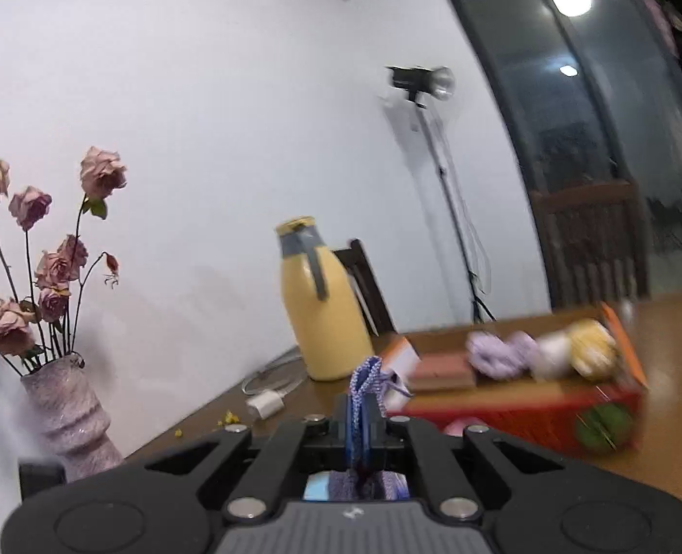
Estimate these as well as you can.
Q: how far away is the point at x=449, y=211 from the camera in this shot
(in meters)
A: Around 1.955 meters
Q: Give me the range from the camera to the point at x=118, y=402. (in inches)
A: Around 23.5 inches
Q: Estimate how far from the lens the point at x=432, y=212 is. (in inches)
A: Around 78.9 inches
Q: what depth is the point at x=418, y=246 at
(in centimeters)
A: Around 189.8 centimeters
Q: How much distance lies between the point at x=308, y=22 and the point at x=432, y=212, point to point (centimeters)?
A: Around 126.3 centimeters
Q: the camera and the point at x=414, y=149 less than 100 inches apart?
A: Yes
